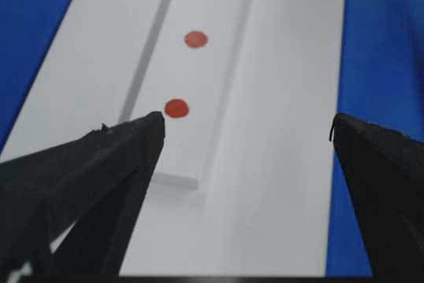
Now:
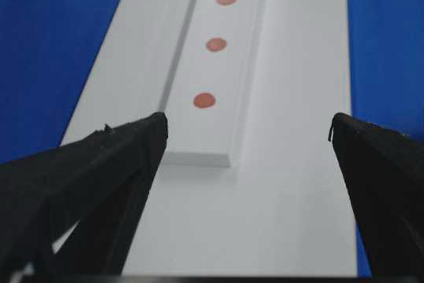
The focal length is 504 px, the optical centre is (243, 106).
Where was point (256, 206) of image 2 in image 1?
[223, 240]
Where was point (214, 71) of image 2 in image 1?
[191, 73]
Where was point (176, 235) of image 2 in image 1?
[133, 265]
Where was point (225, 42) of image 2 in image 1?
[206, 37]
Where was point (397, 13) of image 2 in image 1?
[397, 22]
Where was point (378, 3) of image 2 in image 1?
[378, 6]
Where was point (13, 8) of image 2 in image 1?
out of view
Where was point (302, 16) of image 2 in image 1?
[293, 11]
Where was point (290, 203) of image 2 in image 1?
[260, 240]
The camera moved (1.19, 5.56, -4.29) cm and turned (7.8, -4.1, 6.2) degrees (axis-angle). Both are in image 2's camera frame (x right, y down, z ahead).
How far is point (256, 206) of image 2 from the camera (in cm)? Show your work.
Same point in image 1: (223, 240)
Lens distortion: small
With the camera's turn undone = (223, 240) rotated by (-7.8, 4.1, -6.2) degrees = (278, 316)
Shift in y = 316 - 206 = 110 px
Pixels from centre = 316 - 106 = 210 px
Depth = (focal length * move down - pixels from centre * move ahead) / shift = (504 * 5.56 - 210 * (-4.29)) / 110 = (2802.24 - (-900.9)) / 110 = 3703.14 / 110 = 33.7 cm
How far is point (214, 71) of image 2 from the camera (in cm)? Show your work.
Same point in image 1: (191, 73)
Lens distortion: small
With the camera's turn undone = (191, 73) rotated by (-7.8, 4.1, -6.2) degrees = (228, 145)
Shift in y = 145 - 71 = 74 px
Pixels from centre = 145 - 106 = 39 px
Depth = (focal length * move down - pixels from centre * move ahead) / shift = (504 * 5.56 - 39 * (-4.29)) / 74 = (2802.24 - (-167.31)) / 74 = 2969.55 / 74 = 40.1 cm
